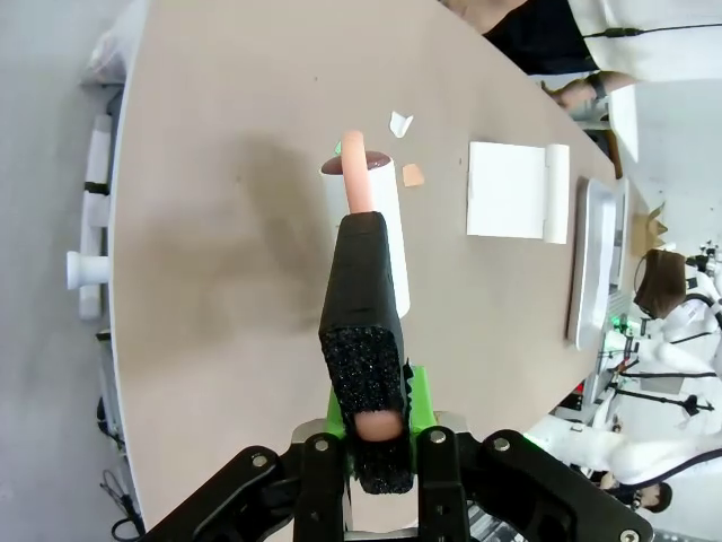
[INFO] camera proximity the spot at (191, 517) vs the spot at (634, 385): spot at (191, 517)
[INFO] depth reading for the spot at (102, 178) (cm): 80.9
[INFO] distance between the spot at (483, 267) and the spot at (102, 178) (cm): 88.5
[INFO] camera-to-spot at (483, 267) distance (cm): 47.4
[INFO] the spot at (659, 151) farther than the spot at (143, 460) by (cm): 286.0
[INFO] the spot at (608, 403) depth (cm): 223.3
